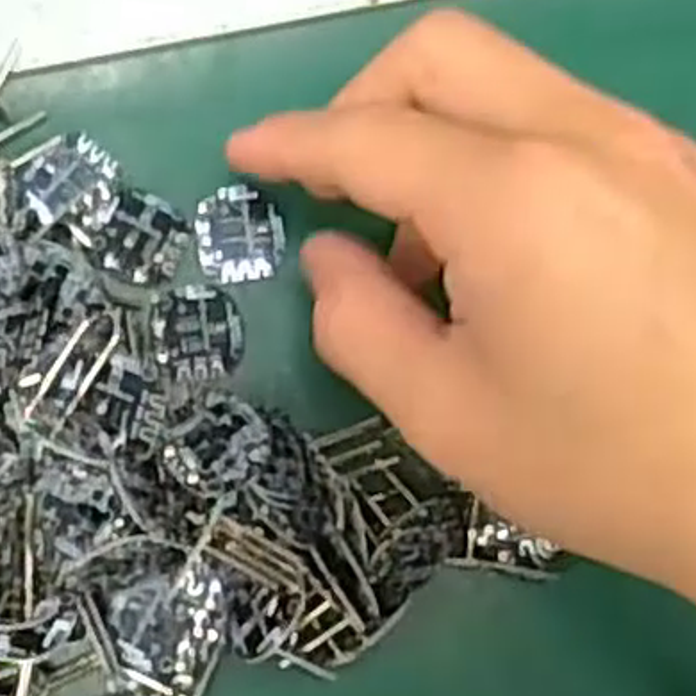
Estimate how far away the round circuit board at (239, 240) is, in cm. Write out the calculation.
Opposite edges: (239, 183), (239, 284)
True size ≈ 2.5 cm
Size in pixels = 284 - 183 = 101 px
Focal length ≈ 1210 px
Depth = focal length * true size / size in pixels = 1210 * 2.5 / 101 = 30.0 cm
